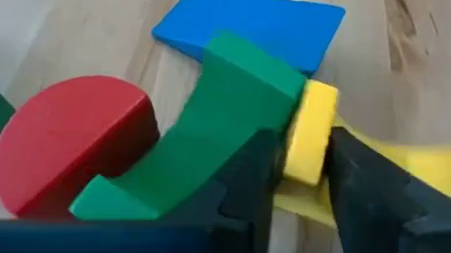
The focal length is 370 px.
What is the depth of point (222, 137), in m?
0.10
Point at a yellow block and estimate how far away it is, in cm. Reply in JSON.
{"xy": [310, 131], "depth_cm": 9.5}
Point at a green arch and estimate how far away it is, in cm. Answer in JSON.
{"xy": [209, 131], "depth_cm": 10.4}
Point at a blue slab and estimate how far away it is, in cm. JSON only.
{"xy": [249, 28], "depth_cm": 12.5}
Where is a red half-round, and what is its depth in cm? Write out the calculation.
Pixel: (71, 143)
Endpoints: (28, 99), (96, 175)
Size in the image = sqrt((96 - 28)^2 + (175 - 99)^2) = 102 px
Actual size ≈ 2.5 cm
Distance = focal length * actual size / size in the image = 370 * 2.5 / 102 = 9.1 cm
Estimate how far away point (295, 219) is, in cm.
11.3
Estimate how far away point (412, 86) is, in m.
0.14
